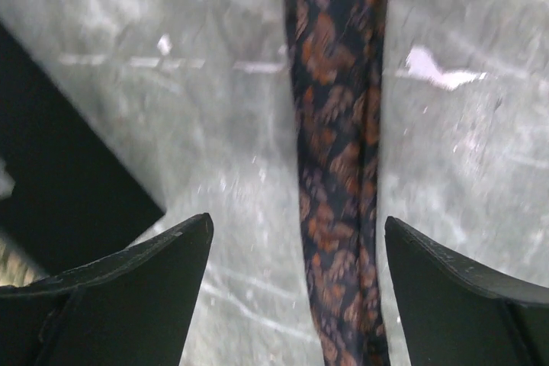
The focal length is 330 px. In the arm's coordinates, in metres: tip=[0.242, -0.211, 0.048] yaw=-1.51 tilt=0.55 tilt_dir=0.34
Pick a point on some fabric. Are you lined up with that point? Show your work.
Fabric: pixel (335, 28)
Where the gripper would land: (310, 195)
Gap right in the picture ≈ 0.011 m
Gap up in the picture ≈ 0.083 m
Picture right, in the arm's axes = (cos(yaw), sin(yaw)) = (cos(-1.51), sin(-1.51)) = (0.061, -0.998)
Picture up, in the arm's axes = (-sin(yaw), cos(yaw)) = (0.998, 0.061)
Move = gap right * picture right + gap up * picture up = 0.011 * (0.061, -0.998) + 0.083 * (0.998, 0.061) = (0.084, -0.006) m
Goal = tip + move = (0.242, -0.211) + (0.084, -0.006) = (0.326, -0.217) m
Length of the move = sqrt(0.084^2 + (-0.006)^2) = 0.084 m
Lined up (within 0.02 m)? 0.084 >= 0.02, so no
